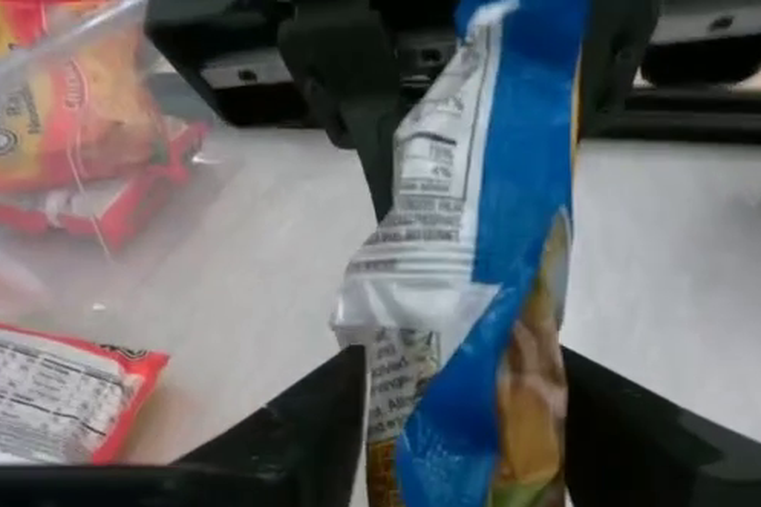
Estimate how far the red-and-white packet at pixel (x=26, y=397) sits to the left or right of the gripper tips.
=> Left by 18.1 cm
Along the approach vector, what's the offset from the TCP to the red-and-white packet at pixel (x=26, y=397)?
=> 9.3 cm
How much should the hand move up or down, in its own frame, to line up with the red-and-white packet at pixel (x=26, y=397)?
=> Down by 7.3 cm
